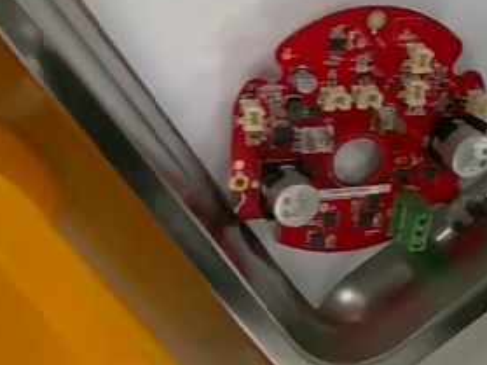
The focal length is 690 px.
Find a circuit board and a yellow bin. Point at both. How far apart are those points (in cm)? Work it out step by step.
Circuit board: at (358, 133), depth ~ 23.2 cm
Yellow bin: at (28, 346), depth ~ 24.0 cm
Difference in the image plane ~ 13.6 cm
Depth difference = 24.0 - 23.2 = 0.8 cm
Distance = sqrt(difference in the image plane**2 + depth difference**2) = sqrt(13.6**2 + 0.8**2) = 13.6 cm
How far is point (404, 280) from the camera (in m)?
0.251
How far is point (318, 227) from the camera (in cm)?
24.6
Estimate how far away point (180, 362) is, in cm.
18.2
